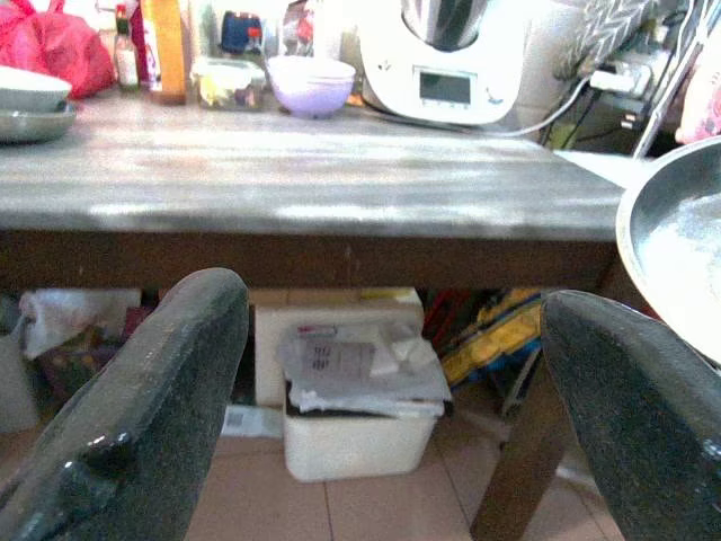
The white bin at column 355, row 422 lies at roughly 34.3 inches from the camera.
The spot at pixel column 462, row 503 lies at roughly 38.4 inches from the camera.
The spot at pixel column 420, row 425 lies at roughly 35.8 inches from the camera.
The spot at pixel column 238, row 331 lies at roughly 3.7 inches from the camera.
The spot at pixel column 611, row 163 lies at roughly 30.2 inches from the camera.
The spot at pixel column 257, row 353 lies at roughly 40.9 inches from the camera.
